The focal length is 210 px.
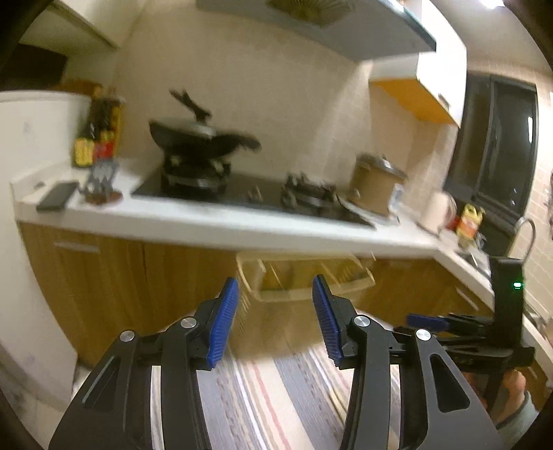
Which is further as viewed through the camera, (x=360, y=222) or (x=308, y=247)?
(x=360, y=222)

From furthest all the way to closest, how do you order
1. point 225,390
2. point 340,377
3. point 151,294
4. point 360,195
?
point 360,195 → point 151,294 → point 340,377 → point 225,390

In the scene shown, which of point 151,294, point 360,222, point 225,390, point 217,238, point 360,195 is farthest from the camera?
point 360,195

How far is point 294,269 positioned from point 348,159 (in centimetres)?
99.1

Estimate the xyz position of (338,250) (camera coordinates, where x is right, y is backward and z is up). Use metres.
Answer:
(0.161, -0.529, -0.053)

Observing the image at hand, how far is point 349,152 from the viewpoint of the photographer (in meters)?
1.083

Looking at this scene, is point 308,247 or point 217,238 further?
point 308,247

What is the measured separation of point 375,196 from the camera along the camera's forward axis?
0.849 meters

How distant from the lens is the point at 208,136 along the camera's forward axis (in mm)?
468

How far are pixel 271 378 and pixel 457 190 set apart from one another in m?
1.689

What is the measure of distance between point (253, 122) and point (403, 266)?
88.1 centimetres

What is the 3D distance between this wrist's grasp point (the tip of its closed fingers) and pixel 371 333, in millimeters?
71

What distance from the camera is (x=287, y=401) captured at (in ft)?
0.725

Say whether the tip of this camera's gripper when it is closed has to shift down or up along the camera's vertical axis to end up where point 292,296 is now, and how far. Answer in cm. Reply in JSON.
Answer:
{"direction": "down", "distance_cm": 3.5}

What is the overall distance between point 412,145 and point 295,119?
0.919 m

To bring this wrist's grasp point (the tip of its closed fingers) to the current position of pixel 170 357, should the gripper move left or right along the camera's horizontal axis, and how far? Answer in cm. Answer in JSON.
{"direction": "left", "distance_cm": 3.7}

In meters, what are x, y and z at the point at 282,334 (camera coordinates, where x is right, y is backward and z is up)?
(0.009, -0.260, -0.140)

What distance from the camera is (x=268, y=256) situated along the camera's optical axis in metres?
0.277

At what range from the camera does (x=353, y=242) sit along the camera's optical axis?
53.4 cm

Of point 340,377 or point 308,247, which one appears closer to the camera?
point 340,377

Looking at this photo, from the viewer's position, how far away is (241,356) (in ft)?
0.864

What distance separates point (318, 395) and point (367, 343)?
26.1 cm

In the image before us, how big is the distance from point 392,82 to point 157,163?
1.184 metres

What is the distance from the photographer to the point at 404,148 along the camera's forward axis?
46.82 inches

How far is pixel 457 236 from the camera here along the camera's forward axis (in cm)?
106.7

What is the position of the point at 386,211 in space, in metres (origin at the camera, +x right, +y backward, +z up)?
(0.494, -0.864, 0.080)

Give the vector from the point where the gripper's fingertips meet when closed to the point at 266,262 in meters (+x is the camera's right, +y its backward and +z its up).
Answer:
(-0.012, -0.144, -0.008)
